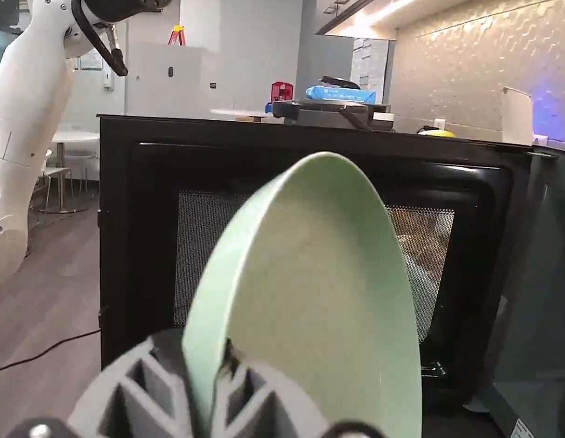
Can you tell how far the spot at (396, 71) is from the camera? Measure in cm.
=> 196.2
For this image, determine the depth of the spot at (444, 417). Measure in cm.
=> 51.2
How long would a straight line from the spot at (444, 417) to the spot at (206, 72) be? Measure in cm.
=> 491.7
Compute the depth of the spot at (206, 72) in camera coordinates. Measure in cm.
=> 495.1
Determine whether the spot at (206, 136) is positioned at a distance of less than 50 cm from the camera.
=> yes
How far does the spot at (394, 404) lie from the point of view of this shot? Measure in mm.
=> 238
